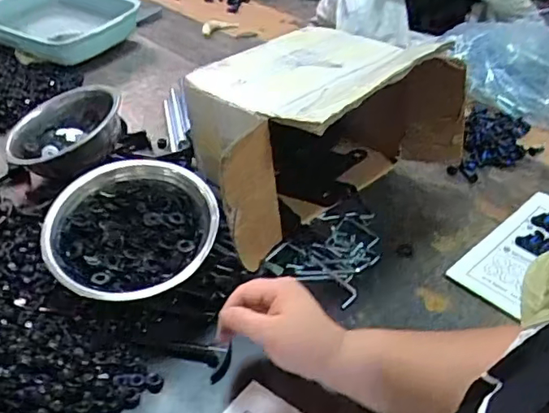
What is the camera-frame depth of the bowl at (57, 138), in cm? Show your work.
Edges: (7, 163), (121, 97)
True size across the line of sight: about 20.0 cm
Size in the image = sqrt((121 - 7)^2 + (163 - 97)^2) = 132 px
Focal length: about 570 px
Distance from the camera = focal length * true size / size in the image = 570 * 20.0 / 132 = 86.4 cm
